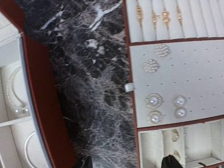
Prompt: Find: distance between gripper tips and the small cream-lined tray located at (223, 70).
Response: Approximately 15.2 cm

